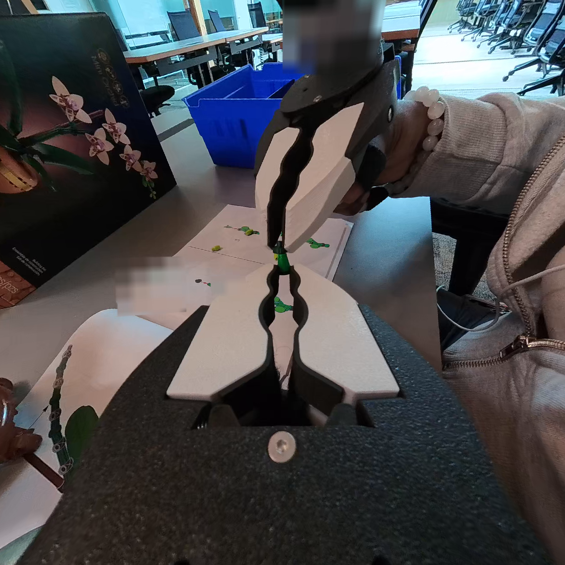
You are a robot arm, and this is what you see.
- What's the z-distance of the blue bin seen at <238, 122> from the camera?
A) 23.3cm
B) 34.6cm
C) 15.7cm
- B
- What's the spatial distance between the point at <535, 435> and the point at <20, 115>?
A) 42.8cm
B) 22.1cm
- A
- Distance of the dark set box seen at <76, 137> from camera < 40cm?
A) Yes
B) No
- A
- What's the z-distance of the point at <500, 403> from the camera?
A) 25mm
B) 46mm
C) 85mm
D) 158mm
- D
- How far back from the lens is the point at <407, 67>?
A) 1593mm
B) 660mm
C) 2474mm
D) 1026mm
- A
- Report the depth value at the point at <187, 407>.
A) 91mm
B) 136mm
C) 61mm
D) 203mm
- C
